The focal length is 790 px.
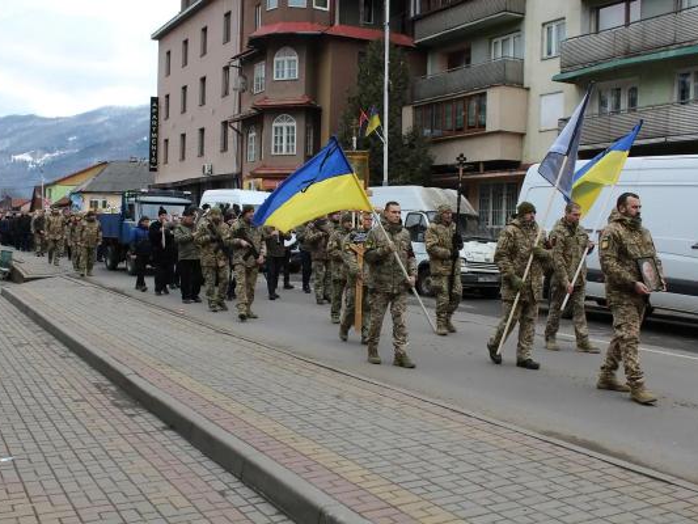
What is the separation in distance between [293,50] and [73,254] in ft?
58.3

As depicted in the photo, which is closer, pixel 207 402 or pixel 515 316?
pixel 207 402

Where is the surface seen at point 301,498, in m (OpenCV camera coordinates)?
(-0.26, 1.31, 4.37)

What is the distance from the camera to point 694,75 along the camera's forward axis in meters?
25.1

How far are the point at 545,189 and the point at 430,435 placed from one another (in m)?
10.5

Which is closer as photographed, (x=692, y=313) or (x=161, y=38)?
(x=692, y=313)

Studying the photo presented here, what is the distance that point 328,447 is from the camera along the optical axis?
5.38 metres

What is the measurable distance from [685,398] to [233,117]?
36120 mm

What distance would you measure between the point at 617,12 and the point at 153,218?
56.3 feet

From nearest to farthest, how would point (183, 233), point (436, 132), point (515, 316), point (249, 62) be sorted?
point (515, 316), point (183, 233), point (436, 132), point (249, 62)

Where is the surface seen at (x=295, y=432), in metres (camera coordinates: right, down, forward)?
(-0.39, 1.24, 5.73)

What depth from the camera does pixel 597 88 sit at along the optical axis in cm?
2811

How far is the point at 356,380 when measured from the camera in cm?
778

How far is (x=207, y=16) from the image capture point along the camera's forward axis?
46648 mm

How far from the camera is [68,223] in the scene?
85.1 feet

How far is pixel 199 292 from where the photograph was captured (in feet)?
57.5

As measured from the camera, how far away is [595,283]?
545 inches

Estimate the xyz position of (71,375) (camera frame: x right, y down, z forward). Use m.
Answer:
(-2.98, 1.21, 8.40)

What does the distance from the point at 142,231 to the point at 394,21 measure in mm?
23197

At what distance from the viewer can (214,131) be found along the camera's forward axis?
45.3 meters

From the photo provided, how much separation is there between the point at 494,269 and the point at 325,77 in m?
21.2

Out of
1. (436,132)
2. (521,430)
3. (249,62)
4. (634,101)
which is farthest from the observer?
(249,62)
